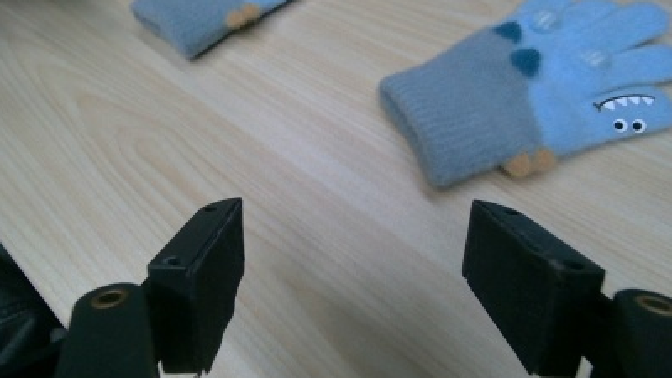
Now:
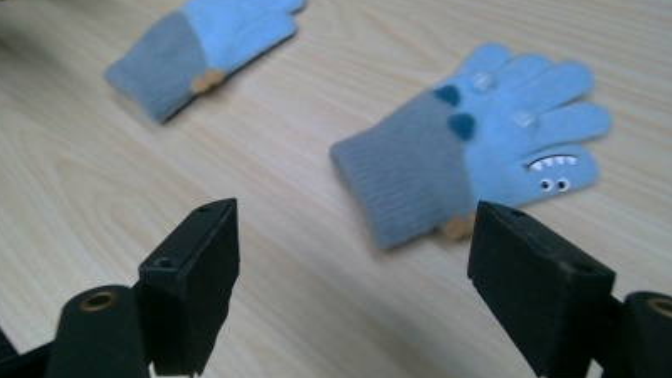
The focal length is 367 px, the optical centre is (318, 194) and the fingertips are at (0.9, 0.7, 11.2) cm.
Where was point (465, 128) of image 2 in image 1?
[531, 62]
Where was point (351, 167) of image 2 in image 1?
[406, 97]
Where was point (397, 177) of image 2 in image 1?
[456, 110]
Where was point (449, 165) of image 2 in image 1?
[512, 101]
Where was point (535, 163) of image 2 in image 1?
[607, 103]
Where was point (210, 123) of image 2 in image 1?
[245, 61]
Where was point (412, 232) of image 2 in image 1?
[474, 168]
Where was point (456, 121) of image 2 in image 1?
[520, 56]
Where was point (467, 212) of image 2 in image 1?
[533, 149]
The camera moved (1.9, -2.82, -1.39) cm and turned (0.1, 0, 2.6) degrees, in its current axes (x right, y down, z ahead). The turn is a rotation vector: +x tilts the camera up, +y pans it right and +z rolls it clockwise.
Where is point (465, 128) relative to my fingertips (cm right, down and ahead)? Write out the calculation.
In image 1: (531, 62)
Lens distortion: small
Without the rotation = (531, 62) rotated by (-0.1, 0, -2.6) degrees = (525, 53)
Parallax in y = 53 − 128 = -75 px
Pixels from centre = 53 − 194 = -141 px
Depth = (focal length × move down − pixels from centre × move ahead) ÷ parallax = (367 × (-2.82) − (-141) × (-1.39)) ÷ (-75) = (-1034.94 − 195.99) ÷ (-75) = -1230.93 ÷ (-75) = 16.4 cm
Right of the camera = (x − centre x) × depth ÷ focal length = (465 − 318) × 16.4 ÷ 367 = 6.6 cm
Down from the camera = (y − centre y) × depth ÷ focal length = (128 − 194) × 16.4 ÷ 367 = -2.9 cm
From the fingertips = (right, down, depth) − fingertips = (6.6, -2.9, 16.4) − (0.9, 0.7, 11.2) = (5.7, -3.6, 5.2) cm
Between the fingers? no
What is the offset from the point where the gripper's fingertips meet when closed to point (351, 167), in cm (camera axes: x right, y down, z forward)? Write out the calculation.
In image 1: (406, 97)
Lens distortion: small
Without the rotation = (406, 97) rotated by (-0.1, 0, -2.6) degrees = (401, 94)
Parallax in y = 94 − 167 = -73 px
Pixels from centre = 94 − 194 = -100 px
Depth = (focal length × move down − pixels from centre × move ahead) ÷ parallax = (367 × (-2.82) − (-100) × (-1.39)) ÷ (-73) = (-1034.94 − 139) ÷ (-73) = -1173.94 ÷ (-73) = 16.1 cm
Right of the camera = (x − centre x) × depth ÷ focal length = (351 − 318) × 16.1 ÷ 367 = 1.4 cm
Down from the camera = (y − centre y) × depth ÷ focal length = (167 − 194) × 16.1 ÷ 367 = -1.2 cm
From the fingertips = (right, down, depth) − fingertips = (1.4, -1.2, 16.1) − (0.9, 0.7, 11.2) = (0.5, -1.9, 4.9) cm
Between the fingers? no
